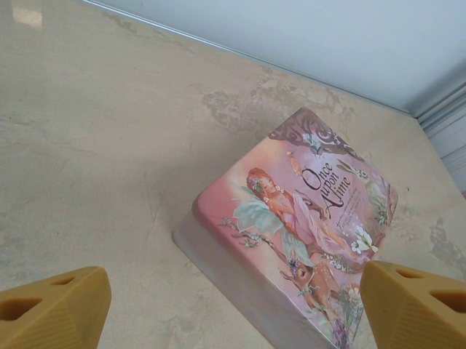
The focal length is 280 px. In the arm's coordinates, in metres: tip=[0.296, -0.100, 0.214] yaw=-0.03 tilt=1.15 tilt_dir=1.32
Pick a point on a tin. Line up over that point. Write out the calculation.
Tin: pixel (306, 218)
Spot straight below the gripper: (127, 340)
Gap right in the image ≈ 0.138 m
Gap up in the image ≈ 0.105 m
Image right, in the arm's axes = (cos(yaw), sin(yaw)) = (cos(-0.03), sin(-0.03)) = (1.000, -0.030)
Image up, in the arm's axes = (-sin(yaw), cos(yaw)) = (0.030, 1.000)
Move = gap right · image right + gap up · image up = 0.138 · (1.000, -0.030) + 0.105 · (0.030, 1.000) = (0.141, 0.101) m
Goal = tip + move = (0.296, -0.100) + (0.141, 0.101) = (0.437, 0.001) m
Length of the move = √(0.141² + 0.101²) = 0.173 m
Lined up already (within 0.02 m)? 0.173 ≥ 0.02, so no
